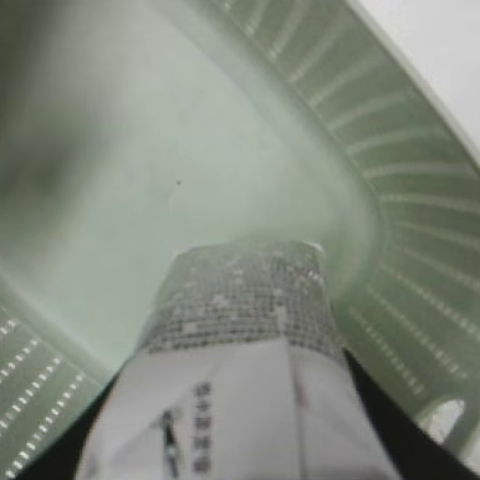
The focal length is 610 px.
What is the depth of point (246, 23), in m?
0.256
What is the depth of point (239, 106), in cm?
27.0
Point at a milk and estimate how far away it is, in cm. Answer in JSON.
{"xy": [245, 410], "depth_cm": 7.3}
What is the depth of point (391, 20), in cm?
26.2
